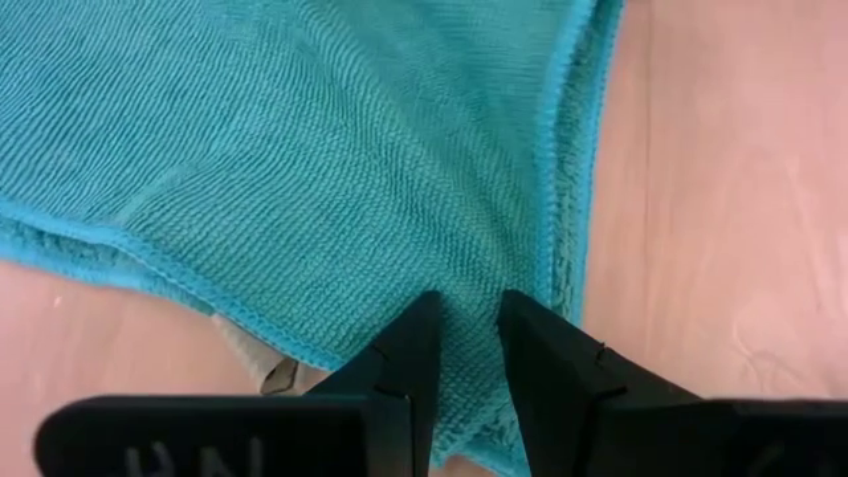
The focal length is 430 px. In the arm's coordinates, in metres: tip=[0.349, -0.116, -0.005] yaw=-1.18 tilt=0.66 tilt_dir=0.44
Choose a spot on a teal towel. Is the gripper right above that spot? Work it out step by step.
Teal towel: at (286, 160)
Going straight down, the gripper lands at: (467, 317)
Gap right in the image ≈ -0.049 m
Gap up in the image ≈ 0.042 m
Image right, in the arm's axes = (cos(yaw), sin(yaw)) = (cos(-1.18), sin(-1.18)) = (0.381, -0.925)
Image up, in the arm's axes = (-sin(yaw), cos(yaw)) = (0.925, 0.381)
Move = gap right * image right + gap up * image up = -0.049 * (0.381, -0.925) + 0.042 * (0.925, 0.381) = (0.020, 0.061) m
Goal = tip + move = (0.349, -0.116) + (0.020, 0.061) = (0.369, -0.055) m
Distance to move = sqrt(0.020^2 + 0.061^2) = 0.064 m
Lined up (within 0.02 m)? 0.064 >= 0.02, so no
